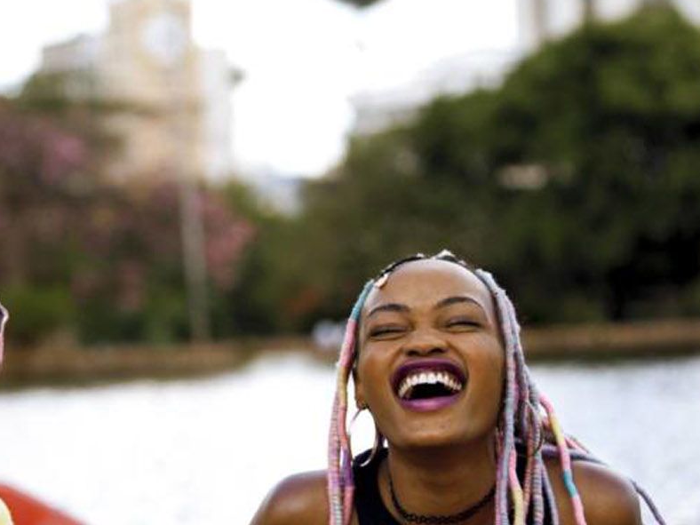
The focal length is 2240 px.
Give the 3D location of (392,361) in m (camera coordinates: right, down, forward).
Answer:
(0.06, 0.14, 3.09)

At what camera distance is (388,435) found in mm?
3103

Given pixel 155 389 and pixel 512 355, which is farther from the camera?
pixel 155 389

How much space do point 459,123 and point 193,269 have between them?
262 inches

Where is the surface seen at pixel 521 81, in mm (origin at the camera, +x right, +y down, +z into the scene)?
(3679, -3893, 48714)

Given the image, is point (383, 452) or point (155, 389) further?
point (155, 389)

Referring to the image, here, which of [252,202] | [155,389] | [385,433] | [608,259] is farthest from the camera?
[252,202]

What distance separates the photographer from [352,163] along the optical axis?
5217 centimetres

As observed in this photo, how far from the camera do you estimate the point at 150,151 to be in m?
75.8

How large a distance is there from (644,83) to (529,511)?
147ft

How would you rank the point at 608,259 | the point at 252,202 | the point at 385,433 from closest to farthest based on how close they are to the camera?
the point at 385,433
the point at 608,259
the point at 252,202

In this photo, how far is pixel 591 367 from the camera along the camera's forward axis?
3156 cm

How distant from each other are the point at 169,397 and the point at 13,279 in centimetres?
1845

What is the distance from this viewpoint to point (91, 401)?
28.8 metres

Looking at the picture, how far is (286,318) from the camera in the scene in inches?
2248

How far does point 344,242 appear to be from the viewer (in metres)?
51.1

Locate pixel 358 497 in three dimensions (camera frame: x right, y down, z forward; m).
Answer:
(0.01, 0.34, 3.19)

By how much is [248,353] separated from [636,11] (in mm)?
11533

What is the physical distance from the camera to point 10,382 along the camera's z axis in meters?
37.9

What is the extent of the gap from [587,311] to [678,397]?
26.4m

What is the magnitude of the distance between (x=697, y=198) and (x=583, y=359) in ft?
40.6

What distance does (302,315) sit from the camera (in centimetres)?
5658

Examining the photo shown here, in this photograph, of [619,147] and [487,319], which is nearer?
[487,319]
